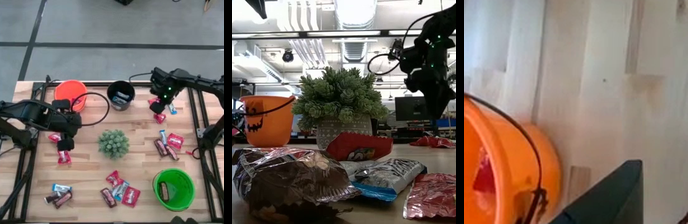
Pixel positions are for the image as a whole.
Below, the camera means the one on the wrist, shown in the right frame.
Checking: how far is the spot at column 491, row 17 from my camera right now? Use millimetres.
469 mm.

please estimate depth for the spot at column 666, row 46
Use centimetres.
Estimated at 37.7 cm.

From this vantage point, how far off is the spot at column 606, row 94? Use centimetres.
40.4 cm, roughly.

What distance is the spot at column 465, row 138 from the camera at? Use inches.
It's about 16.8 in away.

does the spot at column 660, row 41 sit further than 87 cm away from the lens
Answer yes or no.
no

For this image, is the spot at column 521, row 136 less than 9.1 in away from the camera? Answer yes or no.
no

